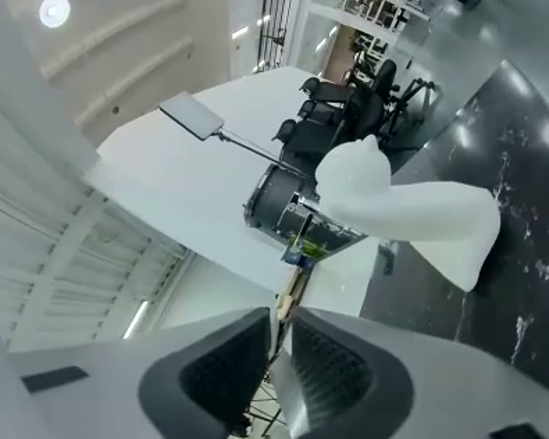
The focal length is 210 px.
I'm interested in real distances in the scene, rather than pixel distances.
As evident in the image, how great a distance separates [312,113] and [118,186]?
94.06 inches

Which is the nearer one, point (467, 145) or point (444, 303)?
point (444, 303)

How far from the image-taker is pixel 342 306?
39.6 cm

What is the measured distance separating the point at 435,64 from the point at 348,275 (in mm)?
2503

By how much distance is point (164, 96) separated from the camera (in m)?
5.860

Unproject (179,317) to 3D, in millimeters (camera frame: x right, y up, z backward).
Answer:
(-2137, -2244, -4369)

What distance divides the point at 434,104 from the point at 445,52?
0.754m

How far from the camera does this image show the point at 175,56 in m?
5.402

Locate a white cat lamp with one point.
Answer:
(416, 209)

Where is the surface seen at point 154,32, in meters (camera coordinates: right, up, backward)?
(-3.441, 5.272, -4.252)

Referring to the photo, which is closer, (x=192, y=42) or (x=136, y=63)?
(x=136, y=63)

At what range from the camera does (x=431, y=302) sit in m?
0.183

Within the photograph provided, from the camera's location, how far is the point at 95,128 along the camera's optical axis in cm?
430.3

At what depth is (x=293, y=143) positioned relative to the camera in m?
1.912

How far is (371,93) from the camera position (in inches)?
62.65

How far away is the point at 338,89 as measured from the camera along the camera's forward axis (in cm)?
197.0

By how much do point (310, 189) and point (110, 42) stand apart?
616.3 cm

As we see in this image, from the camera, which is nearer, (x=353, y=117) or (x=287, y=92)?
(x=353, y=117)
